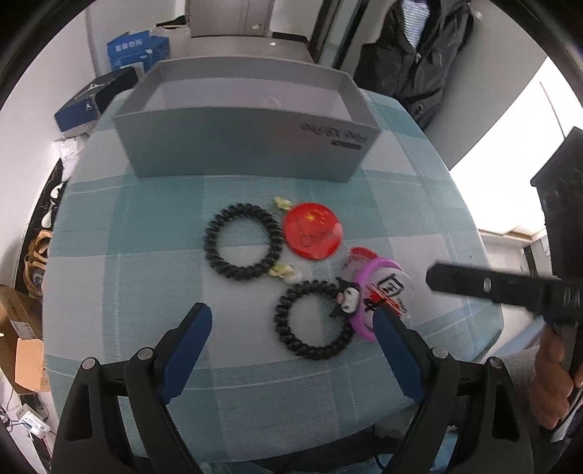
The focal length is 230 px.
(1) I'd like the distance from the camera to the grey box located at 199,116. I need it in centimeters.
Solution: Estimated at 10.7 centimeters.
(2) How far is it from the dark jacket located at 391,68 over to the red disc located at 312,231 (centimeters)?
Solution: Approximately 45.0 centimeters.
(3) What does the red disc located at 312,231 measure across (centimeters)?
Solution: Around 4.1 centimeters, I'd say.
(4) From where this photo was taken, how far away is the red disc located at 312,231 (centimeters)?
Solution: 15.1 centimeters.
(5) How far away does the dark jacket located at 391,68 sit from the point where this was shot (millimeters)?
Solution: 322 millimeters.
